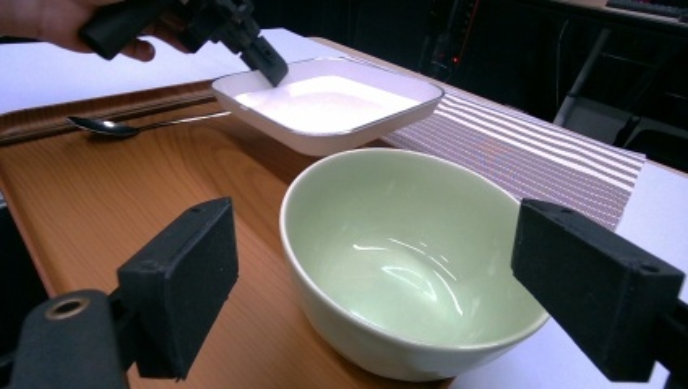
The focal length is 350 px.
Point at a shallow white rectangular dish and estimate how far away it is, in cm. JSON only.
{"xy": [339, 101], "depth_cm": 32.8}
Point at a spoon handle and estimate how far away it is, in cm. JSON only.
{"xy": [150, 125], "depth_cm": 32.1}
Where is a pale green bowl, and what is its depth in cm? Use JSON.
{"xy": [398, 222], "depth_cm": 22.0}
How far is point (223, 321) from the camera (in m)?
0.175
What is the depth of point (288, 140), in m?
0.245
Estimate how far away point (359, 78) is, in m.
0.360
